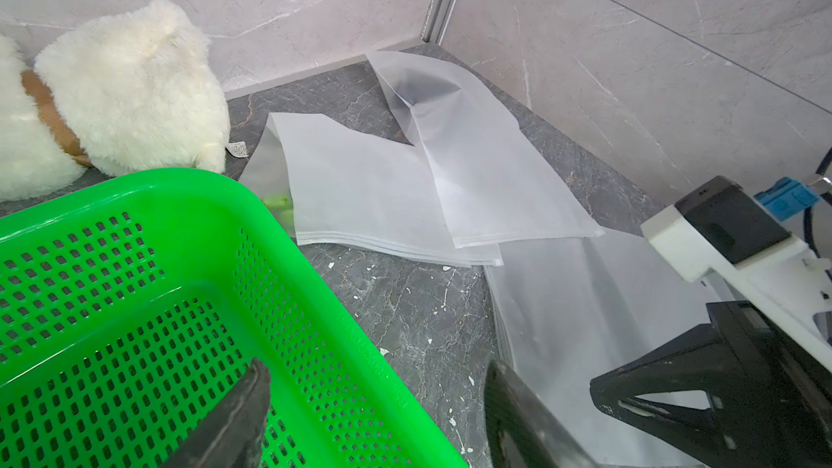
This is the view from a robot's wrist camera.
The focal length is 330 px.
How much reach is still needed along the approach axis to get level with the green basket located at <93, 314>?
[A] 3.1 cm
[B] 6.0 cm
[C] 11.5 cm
[C]
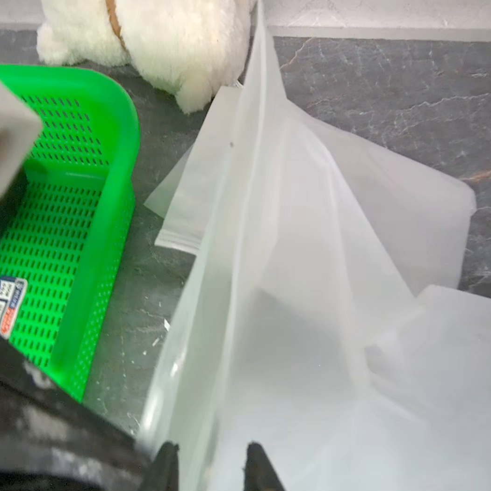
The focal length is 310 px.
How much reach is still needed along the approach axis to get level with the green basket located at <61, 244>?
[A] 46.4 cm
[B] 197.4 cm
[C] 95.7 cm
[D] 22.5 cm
[D]
